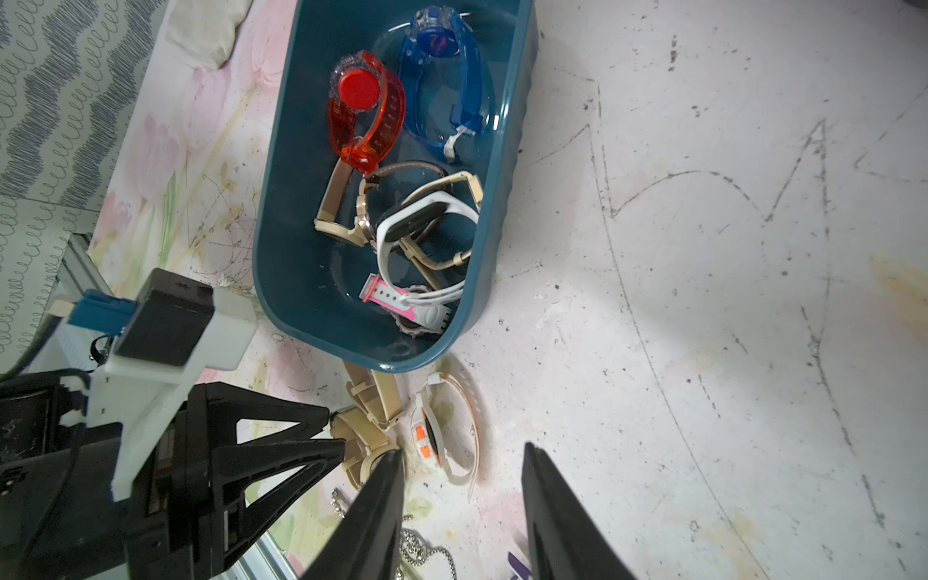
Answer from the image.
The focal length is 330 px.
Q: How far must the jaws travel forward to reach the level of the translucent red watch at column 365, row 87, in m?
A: 0.208 meters in the pointing direction.
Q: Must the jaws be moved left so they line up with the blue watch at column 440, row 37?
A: Yes
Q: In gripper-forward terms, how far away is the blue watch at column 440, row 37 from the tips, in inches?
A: The blue watch at column 440, row 37: 7.7 inches.
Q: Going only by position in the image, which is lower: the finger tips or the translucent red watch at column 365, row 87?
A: In the image, the finger tips appear lower than the translucent red watch at column 365, row 87.
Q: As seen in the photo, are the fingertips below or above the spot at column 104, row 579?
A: The fingertips appear above the spot at column 104, row 579 in the photo.
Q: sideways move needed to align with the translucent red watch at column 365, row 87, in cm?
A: About 7.0 centimeters left, I think.
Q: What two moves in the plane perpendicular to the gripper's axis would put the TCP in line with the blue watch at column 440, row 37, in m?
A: Shift 0.015 meters left and 0.127 meters up.
